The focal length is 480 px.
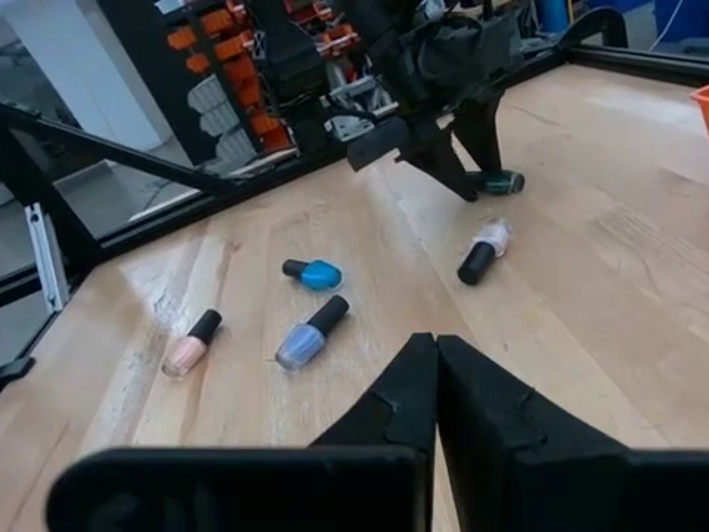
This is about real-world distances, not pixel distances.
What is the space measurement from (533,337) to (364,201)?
290 mm

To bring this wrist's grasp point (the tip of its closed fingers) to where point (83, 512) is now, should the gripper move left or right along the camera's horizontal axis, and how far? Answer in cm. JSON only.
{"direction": "left", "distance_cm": 3.8}

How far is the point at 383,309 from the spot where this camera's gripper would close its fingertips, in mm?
234

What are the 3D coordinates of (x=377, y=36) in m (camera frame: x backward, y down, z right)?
(-0.374, -0.178, 0.018)

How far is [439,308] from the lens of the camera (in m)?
0.317

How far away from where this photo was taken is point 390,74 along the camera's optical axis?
0.381m

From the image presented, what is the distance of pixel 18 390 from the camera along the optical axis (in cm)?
45.9

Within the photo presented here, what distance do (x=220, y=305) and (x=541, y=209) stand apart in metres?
0.288

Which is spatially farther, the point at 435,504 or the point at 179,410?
the point at 179,410

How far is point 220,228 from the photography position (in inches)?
24.56

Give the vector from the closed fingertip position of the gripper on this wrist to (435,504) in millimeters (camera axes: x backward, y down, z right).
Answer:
(-97, 84, 18)

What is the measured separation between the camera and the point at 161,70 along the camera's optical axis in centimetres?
327.6

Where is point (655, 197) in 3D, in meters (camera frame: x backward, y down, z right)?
(-0.325, -0.048, 0.210)

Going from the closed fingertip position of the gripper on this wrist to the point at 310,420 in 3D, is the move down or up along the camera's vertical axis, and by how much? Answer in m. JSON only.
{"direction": "down", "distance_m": 0.069}

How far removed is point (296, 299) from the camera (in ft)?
1.321

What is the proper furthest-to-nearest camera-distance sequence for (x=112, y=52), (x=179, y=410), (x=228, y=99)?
(x=112, y=52)
(x=228, y=99)
(x=179, y=410)

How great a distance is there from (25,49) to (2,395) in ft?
15.041

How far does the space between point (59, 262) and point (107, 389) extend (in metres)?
0.307

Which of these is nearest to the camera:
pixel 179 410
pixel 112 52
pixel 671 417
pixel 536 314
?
pixel 671 417

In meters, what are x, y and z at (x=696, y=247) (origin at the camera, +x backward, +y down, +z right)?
(-0.270, -0.011, 0.200)

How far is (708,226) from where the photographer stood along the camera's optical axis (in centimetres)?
28.0

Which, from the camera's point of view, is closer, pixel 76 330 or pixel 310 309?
pixel 310 309

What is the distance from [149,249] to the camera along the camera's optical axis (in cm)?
66.0

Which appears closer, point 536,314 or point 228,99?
point 536,314

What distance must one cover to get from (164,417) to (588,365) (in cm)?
27.1

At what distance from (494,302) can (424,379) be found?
0.235 metres

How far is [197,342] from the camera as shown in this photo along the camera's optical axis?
15.05 inches
